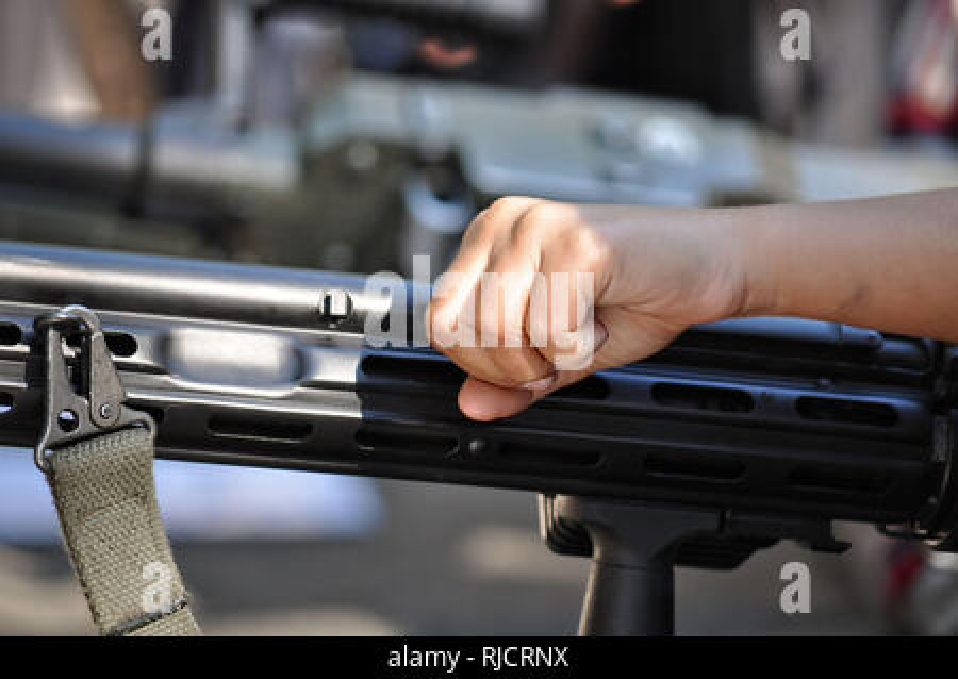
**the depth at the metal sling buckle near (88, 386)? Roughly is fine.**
The depth is 25 in.

